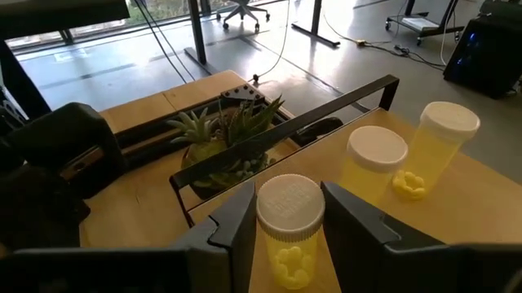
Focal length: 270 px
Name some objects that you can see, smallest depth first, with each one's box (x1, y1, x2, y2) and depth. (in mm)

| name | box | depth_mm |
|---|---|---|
| black metal frame | [169, 75, 400, 227] | 165 |
| green succulent plant | [167, 97, 283, 190] | 322 |
| black metal frame | [115, 84, 290, 171] | 386 |
| black computer tower | [444, 15, 522, 98] | 2012 |
| black metal frame | [184, 0, 219, 75] | 2473 |
| black metal frame | [291, 0, 340, 48] | 2987 |
| black metal frame | [386, 0, 464, 45] | 3018 |

